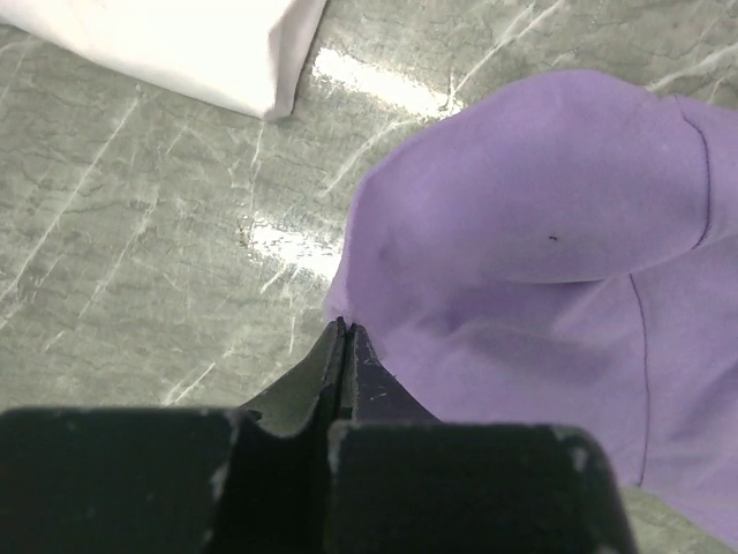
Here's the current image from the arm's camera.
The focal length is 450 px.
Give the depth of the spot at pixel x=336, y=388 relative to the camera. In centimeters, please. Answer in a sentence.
The distance between the lens and the spot at pixel x=336, y=388 is 9.2 cm.
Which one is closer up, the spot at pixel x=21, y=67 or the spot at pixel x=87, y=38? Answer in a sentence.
The spot at pixel x=21, y=67 and the spot at pixel x=87, y=38 differ in depth, and the closer of them is the spot at pixel x=87, y=38.
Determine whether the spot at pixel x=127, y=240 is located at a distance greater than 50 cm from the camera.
No.
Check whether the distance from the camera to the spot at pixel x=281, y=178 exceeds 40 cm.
No.
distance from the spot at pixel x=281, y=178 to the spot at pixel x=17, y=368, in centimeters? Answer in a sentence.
The Euclidean distance from the spot at pixel x=281, y=178 to the spot at pixel x=17, y=368 measures 19.4 cm.
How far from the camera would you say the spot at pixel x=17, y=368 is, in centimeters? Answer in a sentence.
The image puts the spot at pixel x=17, y=368 at a depth of 25.4 cm.
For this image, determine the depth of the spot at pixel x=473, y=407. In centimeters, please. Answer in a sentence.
Looking through the camera, the spot at pixel x=473, y=407 is about 20.9 cm away.
